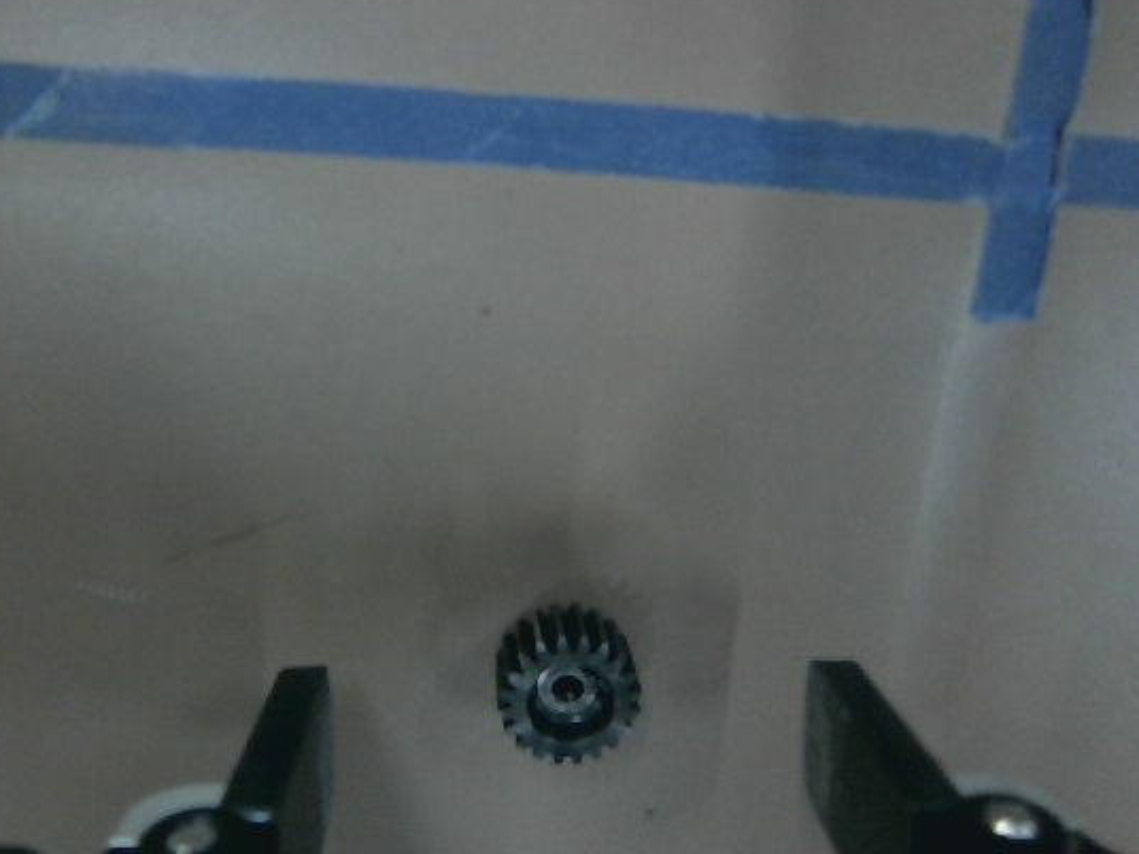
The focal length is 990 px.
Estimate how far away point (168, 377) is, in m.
0.144
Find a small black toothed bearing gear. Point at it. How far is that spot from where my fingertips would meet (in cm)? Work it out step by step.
Where the fingertips would meet: pixel (564, 701), depth ≈ 16.0 cm
Small black toothed bearing gear: pixel (570, 693), depth ≈ 15.1 cm
Forward = object depth - fingertip depth = 15.1 - 16.0 = -0.9 cm
Right of the fingertips ≈ 0.0 cm
Down from the fingertips ≈ -0.5 cm
Distance = sqrt(forward^2 + right^2 + down^2) = sqrt((-0.9)^2 + 0.0^2 + (-0.5)^2) = 1.0 cm
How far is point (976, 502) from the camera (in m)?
0.153
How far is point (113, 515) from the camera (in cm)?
14.9
